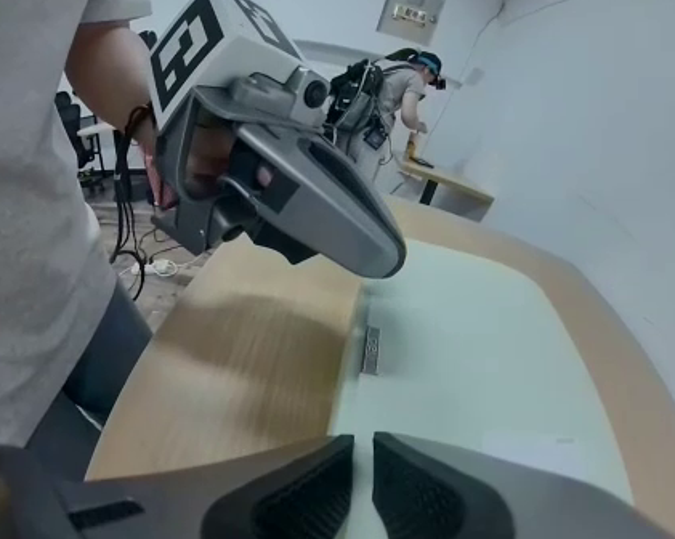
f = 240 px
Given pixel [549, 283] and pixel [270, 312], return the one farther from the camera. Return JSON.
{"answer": "pixel [549, 283]"}
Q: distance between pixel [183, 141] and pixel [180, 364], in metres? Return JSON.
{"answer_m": 0.161}
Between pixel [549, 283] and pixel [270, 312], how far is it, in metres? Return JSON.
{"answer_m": 0.635}
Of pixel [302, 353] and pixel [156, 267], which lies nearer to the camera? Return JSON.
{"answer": "pixel [302, 353]"}
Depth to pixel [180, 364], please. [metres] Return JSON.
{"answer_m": 0.171}
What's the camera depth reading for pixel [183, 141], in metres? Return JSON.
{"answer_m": 0.107}
